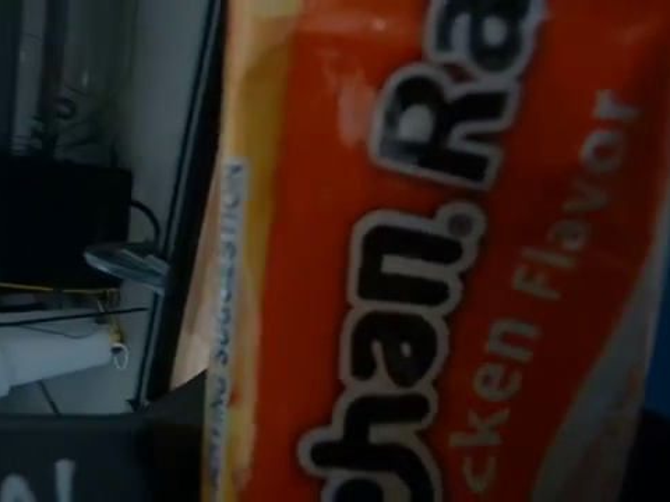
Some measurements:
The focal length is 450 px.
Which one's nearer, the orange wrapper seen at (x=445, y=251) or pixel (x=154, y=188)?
orange wrapper seen at (x=445, y=251)
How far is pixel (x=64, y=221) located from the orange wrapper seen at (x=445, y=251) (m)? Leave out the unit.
2.12
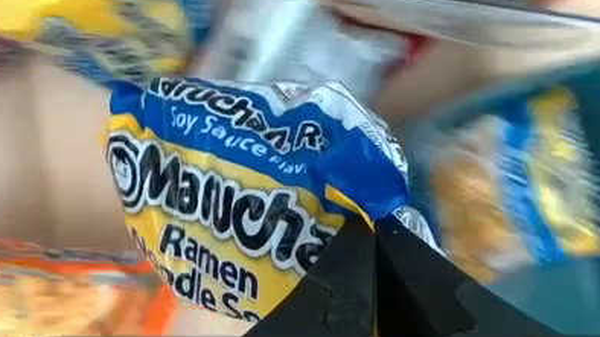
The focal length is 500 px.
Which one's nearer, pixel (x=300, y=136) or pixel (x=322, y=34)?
pixel (x=300, y=136)
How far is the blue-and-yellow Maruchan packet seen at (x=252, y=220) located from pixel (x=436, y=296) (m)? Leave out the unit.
0.06
